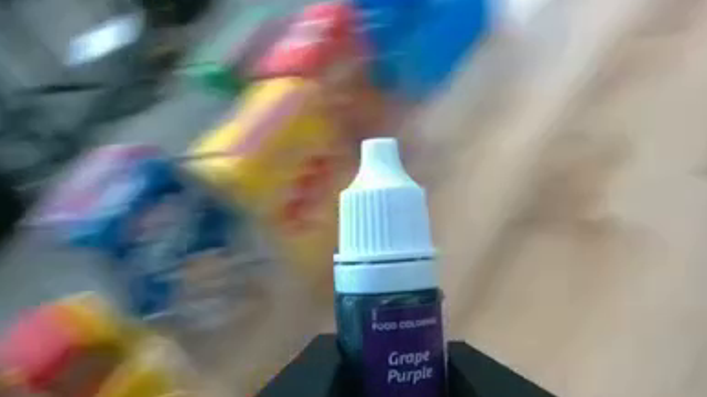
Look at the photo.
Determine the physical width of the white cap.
1.5 cm
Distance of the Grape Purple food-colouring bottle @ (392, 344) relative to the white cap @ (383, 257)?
1.4 cm
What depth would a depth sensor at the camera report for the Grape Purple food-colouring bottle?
9.2 cm
